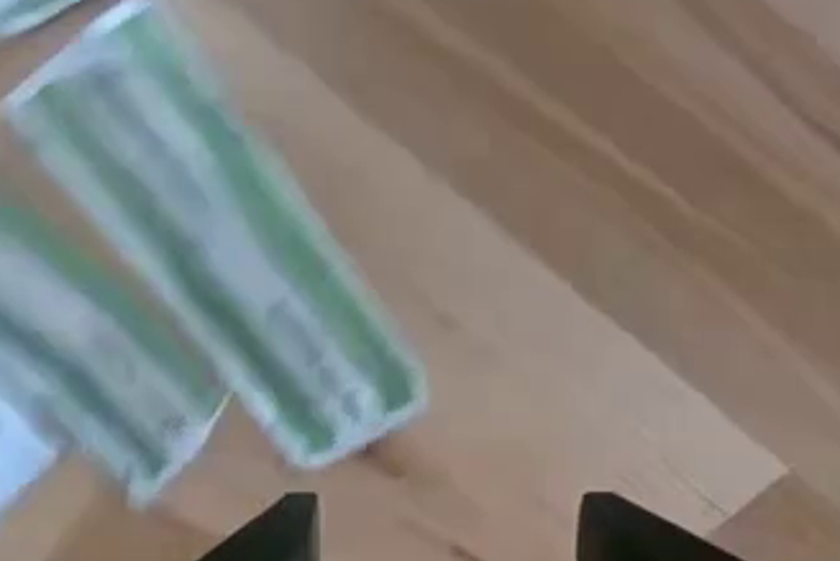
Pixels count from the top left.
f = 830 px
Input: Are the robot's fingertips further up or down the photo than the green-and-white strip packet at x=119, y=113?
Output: down
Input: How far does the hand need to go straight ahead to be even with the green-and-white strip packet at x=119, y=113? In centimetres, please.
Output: 5.7
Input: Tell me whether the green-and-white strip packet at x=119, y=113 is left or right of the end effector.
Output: left
